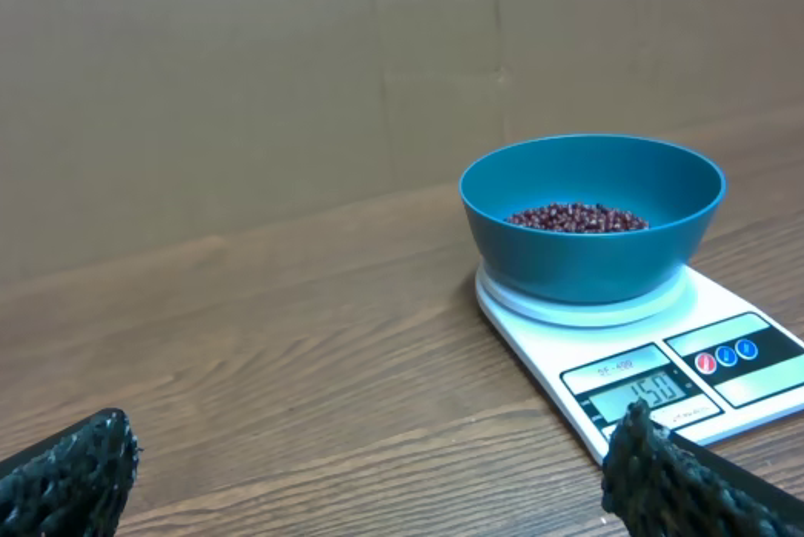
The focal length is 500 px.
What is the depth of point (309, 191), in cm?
60.7
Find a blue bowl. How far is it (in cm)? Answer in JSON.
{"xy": [635, 174], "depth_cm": 38.8}
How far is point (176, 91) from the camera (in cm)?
52.6
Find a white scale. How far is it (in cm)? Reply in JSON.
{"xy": [680, 346], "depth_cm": 30.2}
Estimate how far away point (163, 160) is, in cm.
55.3
